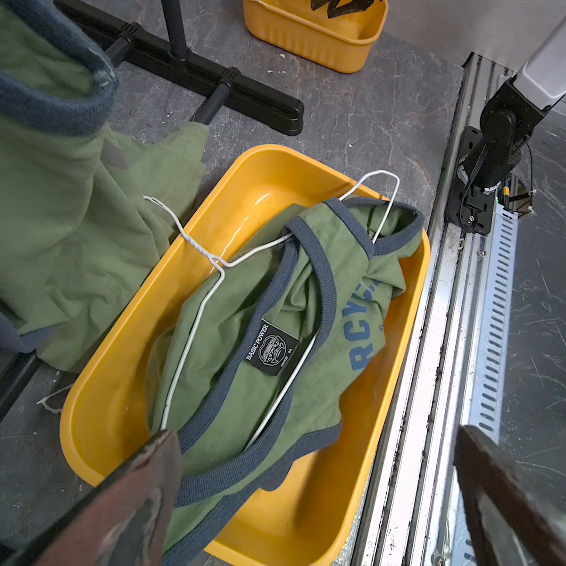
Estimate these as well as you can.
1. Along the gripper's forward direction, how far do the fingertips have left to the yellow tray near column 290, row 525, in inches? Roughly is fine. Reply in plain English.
4 in or so.
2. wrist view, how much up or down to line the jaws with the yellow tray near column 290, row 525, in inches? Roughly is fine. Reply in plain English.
You need 10 in down.
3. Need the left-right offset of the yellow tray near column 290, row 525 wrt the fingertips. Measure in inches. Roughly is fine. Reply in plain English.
1 in to the left.
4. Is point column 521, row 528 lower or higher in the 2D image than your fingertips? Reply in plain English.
In the 2D image, point column 521, row 528 appears lower than the fingertips.
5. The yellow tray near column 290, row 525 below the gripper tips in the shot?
Yes.
